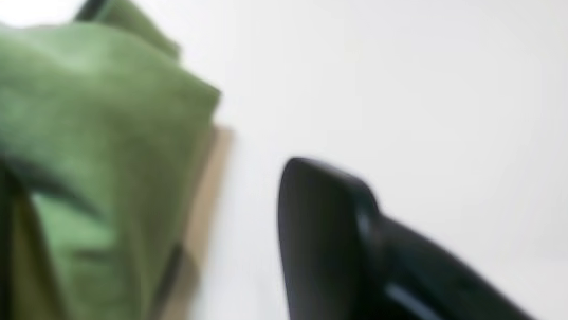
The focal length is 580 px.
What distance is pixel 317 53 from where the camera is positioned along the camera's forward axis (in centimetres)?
15.9

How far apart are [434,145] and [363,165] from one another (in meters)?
0.02

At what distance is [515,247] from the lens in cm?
15.8

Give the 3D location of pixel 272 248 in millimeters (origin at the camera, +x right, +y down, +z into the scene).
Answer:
(-3, 22, 146)

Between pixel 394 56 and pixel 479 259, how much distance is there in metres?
0.06

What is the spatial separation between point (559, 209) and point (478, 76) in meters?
0.04

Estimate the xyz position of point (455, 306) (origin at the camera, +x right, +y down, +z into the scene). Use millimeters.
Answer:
(20, 18, 75)

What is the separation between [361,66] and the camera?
0.527 feet

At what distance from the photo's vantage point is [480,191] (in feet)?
0.52

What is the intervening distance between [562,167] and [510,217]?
0.02 meters

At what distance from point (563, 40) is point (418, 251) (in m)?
0.11

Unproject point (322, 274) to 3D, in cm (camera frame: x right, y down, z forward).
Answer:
(0.6, 1.8, 9.4)

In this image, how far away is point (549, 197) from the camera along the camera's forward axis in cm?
16.3

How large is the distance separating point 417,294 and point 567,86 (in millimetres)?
111

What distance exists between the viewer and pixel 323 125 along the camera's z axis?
155 mm

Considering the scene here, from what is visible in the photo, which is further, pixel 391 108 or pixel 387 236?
pixel 391 108

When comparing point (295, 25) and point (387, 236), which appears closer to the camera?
point (387, 236)

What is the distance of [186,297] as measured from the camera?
138 mm

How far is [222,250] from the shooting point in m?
0.14

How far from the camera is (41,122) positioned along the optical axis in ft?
0.33
